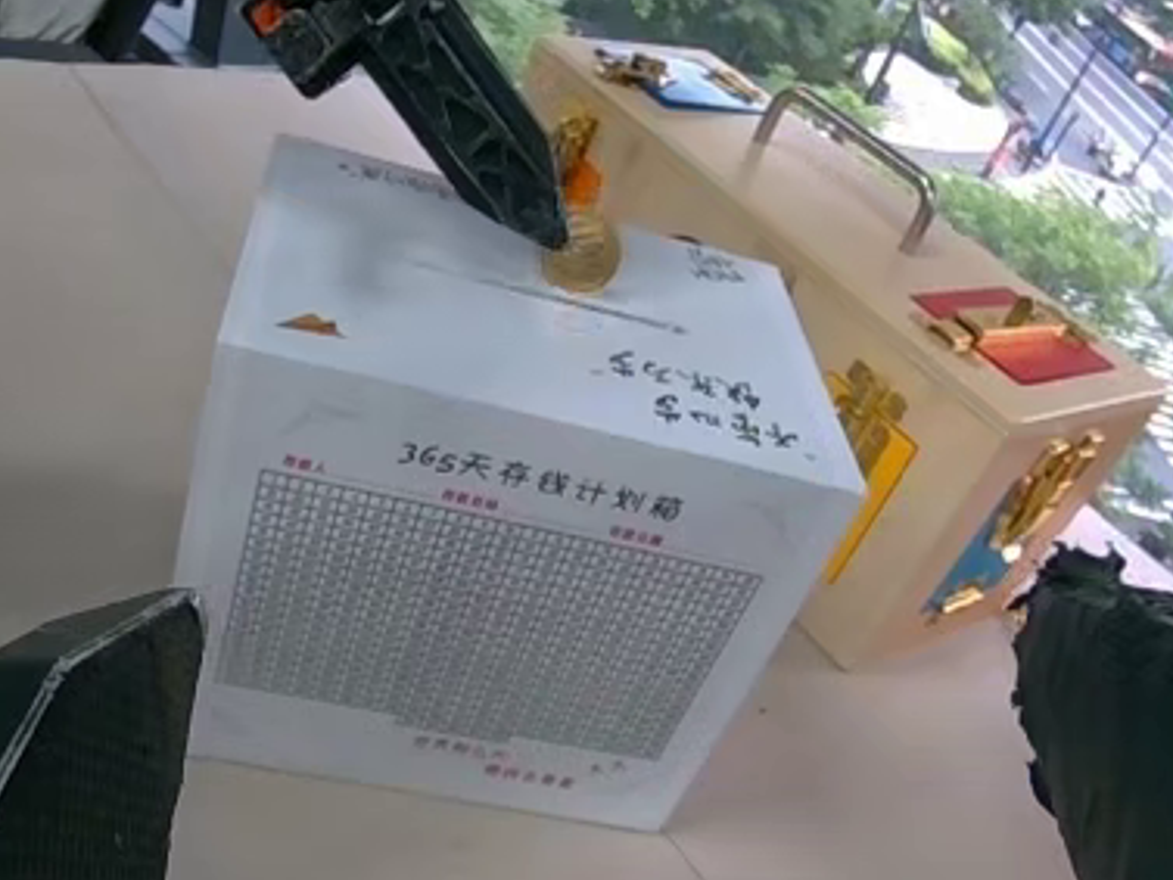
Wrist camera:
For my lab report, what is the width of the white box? 156 mm
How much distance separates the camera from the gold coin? 334 mm
